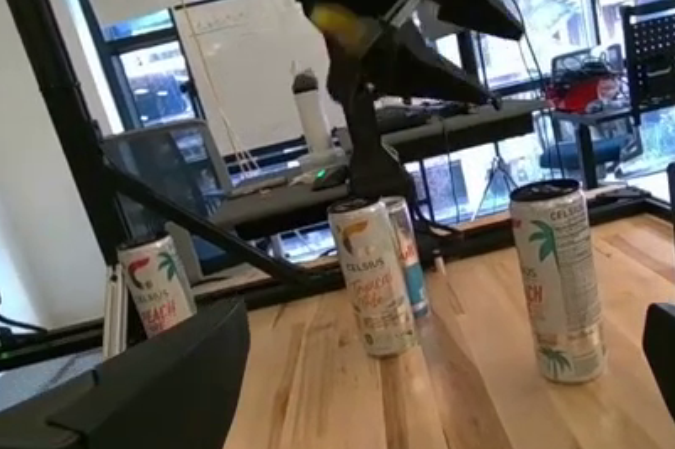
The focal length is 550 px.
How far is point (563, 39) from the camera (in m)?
3.52
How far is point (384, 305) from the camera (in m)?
0.53
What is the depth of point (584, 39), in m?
3.52
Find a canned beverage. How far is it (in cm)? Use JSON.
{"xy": [551, 221], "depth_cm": 39.5}
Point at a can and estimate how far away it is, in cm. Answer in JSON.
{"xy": [157, 279], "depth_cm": 58.0}
